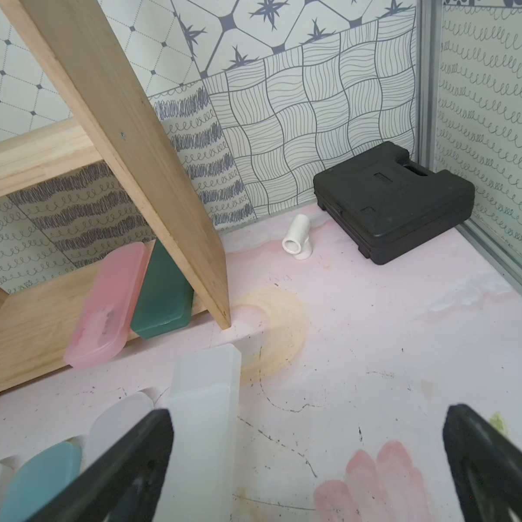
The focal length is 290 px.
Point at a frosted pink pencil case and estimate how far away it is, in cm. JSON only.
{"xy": [102, 330], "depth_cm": 38.7}
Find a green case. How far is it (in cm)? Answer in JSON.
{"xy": [165, 298], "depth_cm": 39.3}
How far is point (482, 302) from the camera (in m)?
0.380
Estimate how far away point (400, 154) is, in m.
0.566
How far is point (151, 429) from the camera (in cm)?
8.7
